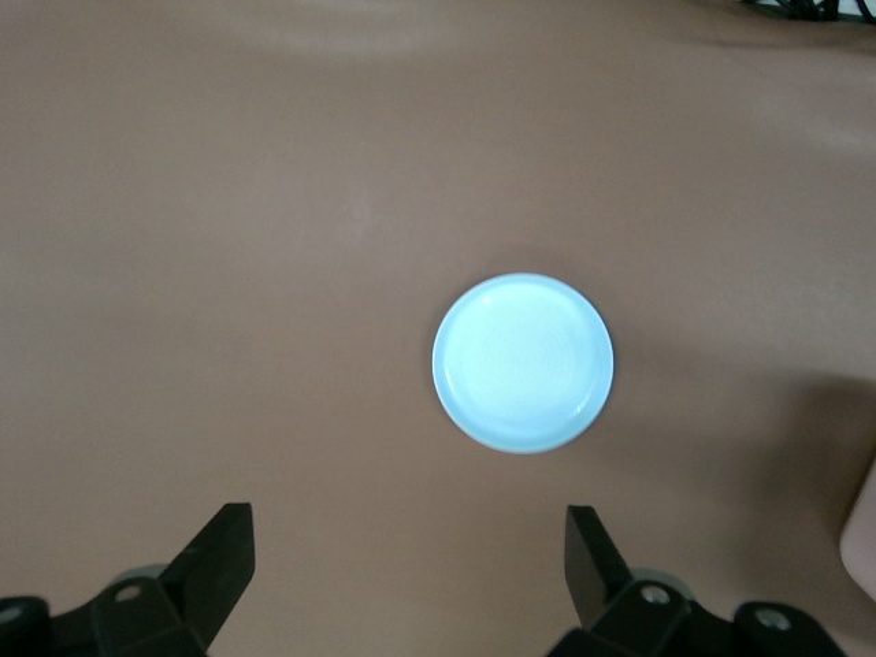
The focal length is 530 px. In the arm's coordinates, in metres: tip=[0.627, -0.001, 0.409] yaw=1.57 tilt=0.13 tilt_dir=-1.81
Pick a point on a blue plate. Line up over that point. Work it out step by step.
Blue plate: pixel (522, 355)
Going straight down, the gripper lands at: (481, 370)
Offset right in the image ≈ 0.044 m
Offset up in the image ≈ 0.016 m
Image right, in the arm's axes = (cos(yaw), sin(yaw)) = (cos(1.57), sin(1.57)) = (0.001, 1.000)
Image up, in the arm's axes = (-sin(yaw), cos(yaw)) = (-1.000, 0.001)
Move = offset right * image right + offset up * image up = 0.044 * (0.001, 1.000) + 0.016 * (-1.000, 0.001) = (-0.016, 0.044) m
Goal = tip + move = (0.627, -0.001) + (-0.016, 0.044) = (0.611, 0.043) m
Distance to move = sqrt((-0.016)^2 + 0.044^2) = 0.047 m
Lined up before moving (within 0.02 m)? 0.047 >= 0.02, so no
